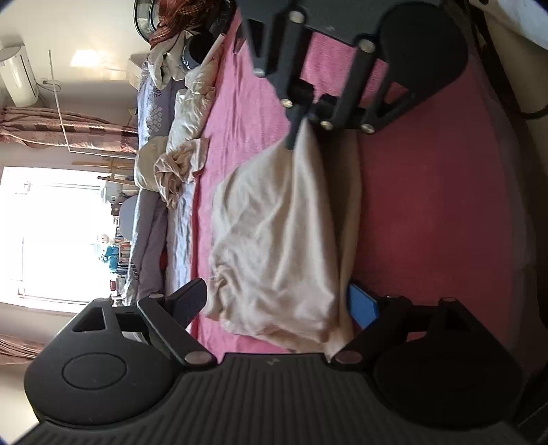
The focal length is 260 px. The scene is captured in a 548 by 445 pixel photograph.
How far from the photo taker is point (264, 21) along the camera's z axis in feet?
0.355

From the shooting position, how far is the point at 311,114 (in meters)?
0.149

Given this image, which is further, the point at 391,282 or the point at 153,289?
the point at 153,289

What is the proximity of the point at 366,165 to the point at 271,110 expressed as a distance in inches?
7.07

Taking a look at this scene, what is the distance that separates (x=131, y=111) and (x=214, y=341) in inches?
99.74

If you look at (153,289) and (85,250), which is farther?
(85,250)

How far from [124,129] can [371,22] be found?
2.540 metres

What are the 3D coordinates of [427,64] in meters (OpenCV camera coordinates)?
(0.069, -0.071, 0.083)

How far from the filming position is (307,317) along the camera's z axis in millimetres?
162

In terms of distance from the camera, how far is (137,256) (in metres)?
0.996

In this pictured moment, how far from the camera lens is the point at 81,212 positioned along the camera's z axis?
246.9 centimetres

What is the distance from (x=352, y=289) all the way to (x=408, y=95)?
10.8cm

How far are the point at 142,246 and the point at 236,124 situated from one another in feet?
2.707

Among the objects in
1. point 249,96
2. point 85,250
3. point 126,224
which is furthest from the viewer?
point 85,250

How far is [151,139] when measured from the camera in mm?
1049

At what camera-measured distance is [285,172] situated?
222mm

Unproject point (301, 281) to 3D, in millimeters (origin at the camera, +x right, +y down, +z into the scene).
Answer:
(19, 41, 178)

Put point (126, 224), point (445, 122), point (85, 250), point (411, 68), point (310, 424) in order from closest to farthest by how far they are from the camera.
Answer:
point (310, 424), point (411, 68), point (445, 122), point (126, 224), point (85, 250)

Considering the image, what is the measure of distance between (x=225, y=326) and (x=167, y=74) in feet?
3.266

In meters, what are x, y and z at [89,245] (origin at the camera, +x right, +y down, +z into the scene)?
(-2.246, 0.272, 2.518)

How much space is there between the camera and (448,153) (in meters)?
0.110

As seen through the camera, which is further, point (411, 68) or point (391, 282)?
point (391, 282)

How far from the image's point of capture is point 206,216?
1.721 feet
